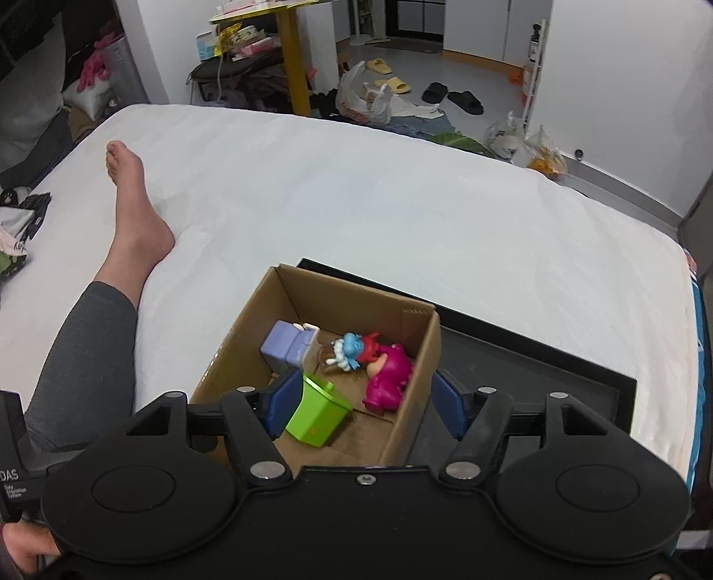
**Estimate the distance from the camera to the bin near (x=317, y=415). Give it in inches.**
10.1 inches

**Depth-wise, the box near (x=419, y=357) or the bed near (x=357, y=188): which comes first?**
the box

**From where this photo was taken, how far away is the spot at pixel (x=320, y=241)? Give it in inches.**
17.4 inches

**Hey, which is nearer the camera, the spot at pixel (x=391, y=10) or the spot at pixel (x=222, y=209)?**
the spot at pixel (x=222, y=209)

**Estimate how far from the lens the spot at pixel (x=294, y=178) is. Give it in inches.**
20.8 inches

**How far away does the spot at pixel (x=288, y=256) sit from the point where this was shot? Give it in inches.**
16.9 inches

